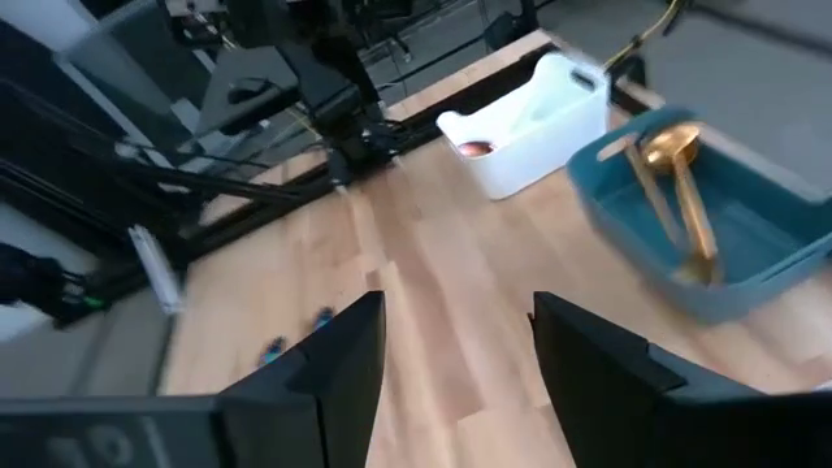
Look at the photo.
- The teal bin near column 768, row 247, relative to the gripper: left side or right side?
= right
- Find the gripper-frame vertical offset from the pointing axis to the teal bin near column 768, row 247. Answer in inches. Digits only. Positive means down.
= 3.4
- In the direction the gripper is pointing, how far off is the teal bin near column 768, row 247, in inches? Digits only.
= 9.8
